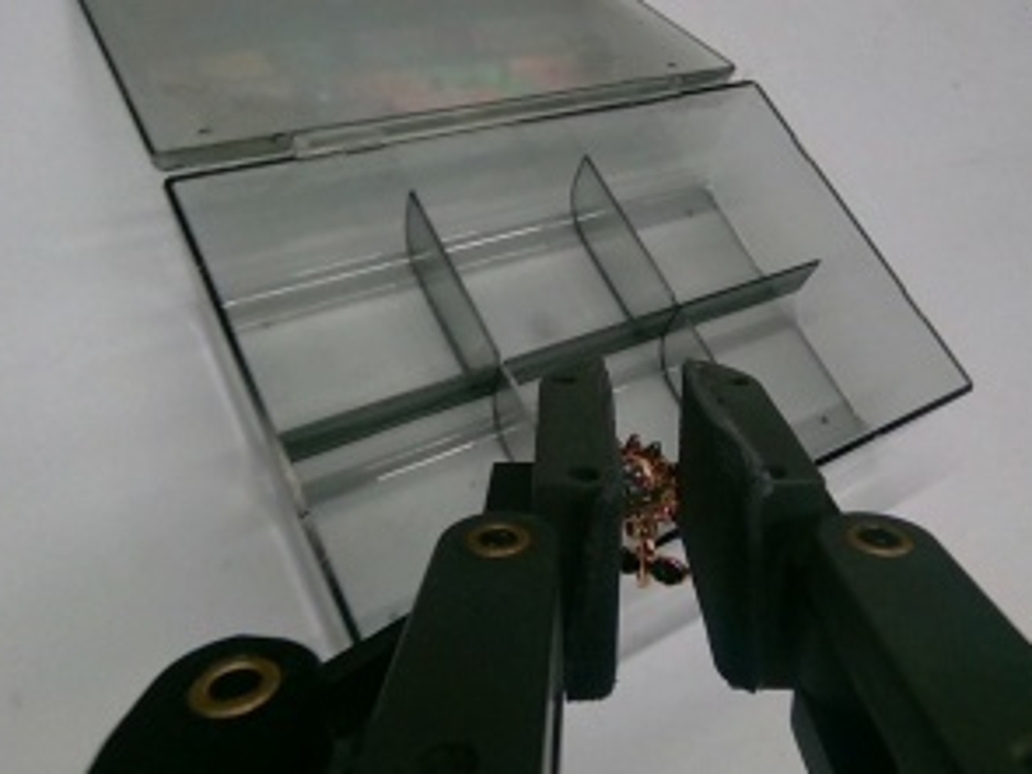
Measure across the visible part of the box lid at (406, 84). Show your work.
Physical size ≈ 16.7 cm
Endpoints: (124, 84), (704, 84)
Size in the image = 704 - 124 = 580 px
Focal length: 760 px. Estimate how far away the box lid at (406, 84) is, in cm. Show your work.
Distance = focal length * physical size / size in the image = 760 * 16.7 / 580 = 21.9 cm
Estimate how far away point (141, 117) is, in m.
0.186
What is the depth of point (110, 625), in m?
0.169
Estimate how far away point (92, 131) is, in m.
0.221
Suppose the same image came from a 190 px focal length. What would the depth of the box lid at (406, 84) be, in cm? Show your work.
Distance = focal length * physical size / size in the image = 190 * 16.7 / 580 = 5.5 cm
